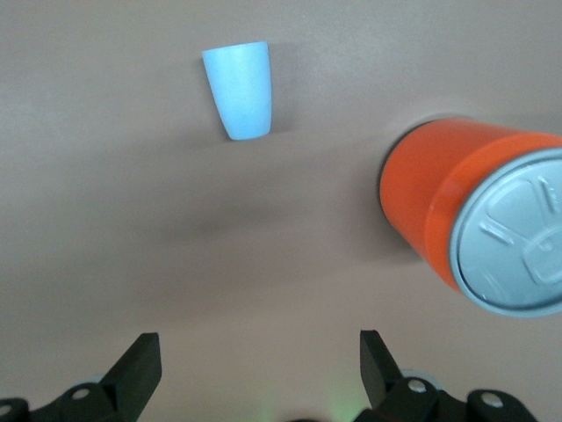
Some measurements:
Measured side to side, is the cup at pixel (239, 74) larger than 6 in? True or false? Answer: false
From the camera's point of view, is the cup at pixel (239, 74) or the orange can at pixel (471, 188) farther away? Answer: the cup
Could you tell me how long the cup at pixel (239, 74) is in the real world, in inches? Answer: approx. 4.1 in
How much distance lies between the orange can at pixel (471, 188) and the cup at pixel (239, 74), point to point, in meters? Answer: approx. 0.258 m
